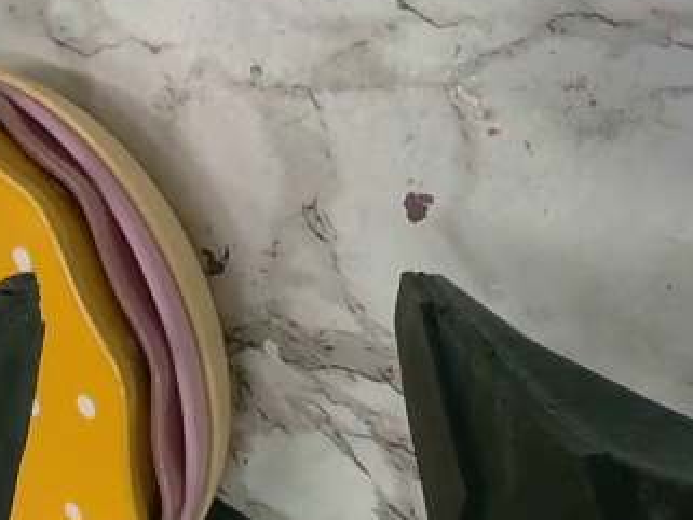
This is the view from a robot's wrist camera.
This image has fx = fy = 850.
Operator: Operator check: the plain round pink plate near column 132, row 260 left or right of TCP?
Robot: left
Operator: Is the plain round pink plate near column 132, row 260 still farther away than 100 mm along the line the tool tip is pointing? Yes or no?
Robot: no
